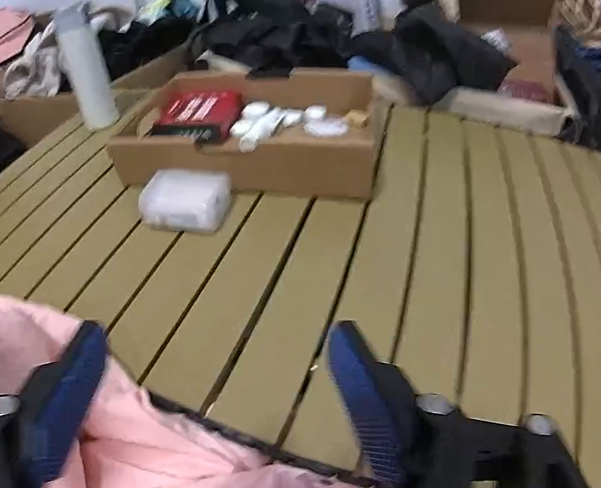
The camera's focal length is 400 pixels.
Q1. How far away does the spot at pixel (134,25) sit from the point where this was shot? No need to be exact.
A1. 767 millimeters

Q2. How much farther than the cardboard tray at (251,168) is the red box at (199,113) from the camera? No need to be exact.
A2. 115 millimeters

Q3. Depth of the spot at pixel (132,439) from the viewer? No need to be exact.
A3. 222 millimeters

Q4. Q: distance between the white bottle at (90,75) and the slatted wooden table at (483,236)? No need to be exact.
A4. 608 millimeters

